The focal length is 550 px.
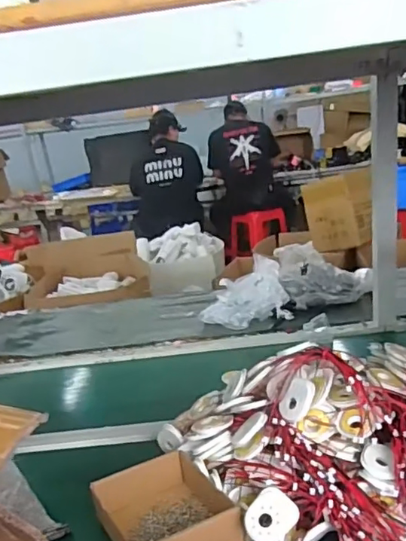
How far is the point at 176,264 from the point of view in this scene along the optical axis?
2684 millimetres

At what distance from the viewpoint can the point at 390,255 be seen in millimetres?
1114

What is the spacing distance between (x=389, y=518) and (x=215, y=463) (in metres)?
0.221

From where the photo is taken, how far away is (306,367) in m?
0.716

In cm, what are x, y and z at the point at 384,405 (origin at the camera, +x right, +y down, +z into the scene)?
(22.1, 16.8, 64.0)

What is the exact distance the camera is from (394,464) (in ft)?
1.972

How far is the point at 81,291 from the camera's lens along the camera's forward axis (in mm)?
2312

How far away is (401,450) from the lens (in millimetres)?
599

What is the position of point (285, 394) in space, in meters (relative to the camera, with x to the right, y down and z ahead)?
(0.106, 0.163, 0.683)

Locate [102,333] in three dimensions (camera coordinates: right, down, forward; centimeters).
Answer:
(-24.4, 16.7, 134.7)

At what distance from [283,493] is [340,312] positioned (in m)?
0.792

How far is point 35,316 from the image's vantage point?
5.046ft

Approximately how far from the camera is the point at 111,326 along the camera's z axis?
138.8 cm

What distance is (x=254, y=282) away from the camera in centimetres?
136.2
